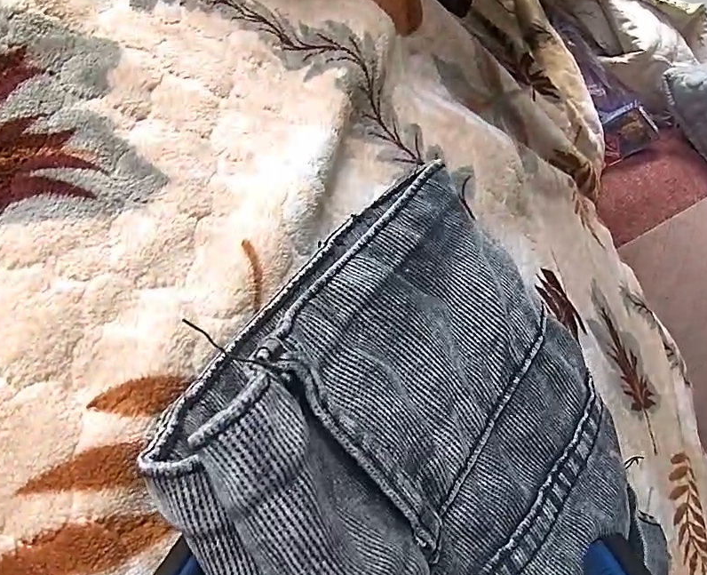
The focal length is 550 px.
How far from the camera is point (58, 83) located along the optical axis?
141mm

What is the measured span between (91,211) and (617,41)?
0.689m

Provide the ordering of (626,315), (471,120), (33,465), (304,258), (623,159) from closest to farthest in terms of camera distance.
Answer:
(33,465) < (304,258) < (471,120) < (626,315) < (623,159)

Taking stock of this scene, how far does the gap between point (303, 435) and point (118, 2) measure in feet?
0.573

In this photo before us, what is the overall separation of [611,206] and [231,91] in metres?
0.592

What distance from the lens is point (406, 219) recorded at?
17.6 cm

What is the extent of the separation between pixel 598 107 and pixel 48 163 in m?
0.674

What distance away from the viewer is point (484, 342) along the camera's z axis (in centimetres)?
16.7

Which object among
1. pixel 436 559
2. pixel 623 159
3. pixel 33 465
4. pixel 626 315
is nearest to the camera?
pixel 33 465

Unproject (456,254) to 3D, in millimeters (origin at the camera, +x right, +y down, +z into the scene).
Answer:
(33, -11, 177)

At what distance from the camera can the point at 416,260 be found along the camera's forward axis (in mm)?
170

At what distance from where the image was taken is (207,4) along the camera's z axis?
0.699ft

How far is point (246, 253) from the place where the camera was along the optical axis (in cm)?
16.0

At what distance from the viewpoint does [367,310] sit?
5.94 inches

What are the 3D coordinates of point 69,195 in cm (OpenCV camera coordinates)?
(-7.5, -2.8, 13.1)

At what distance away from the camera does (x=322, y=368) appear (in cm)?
13.0

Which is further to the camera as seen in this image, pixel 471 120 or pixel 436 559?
pixel 471 120

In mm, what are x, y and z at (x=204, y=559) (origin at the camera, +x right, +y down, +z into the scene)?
(-30, 52, 94)

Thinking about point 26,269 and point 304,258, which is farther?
point 304,258

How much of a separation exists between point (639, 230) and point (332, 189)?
1.858 feet

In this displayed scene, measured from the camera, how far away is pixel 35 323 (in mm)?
112

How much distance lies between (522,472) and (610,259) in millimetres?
472

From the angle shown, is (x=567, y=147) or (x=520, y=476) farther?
(x=567, y=147)
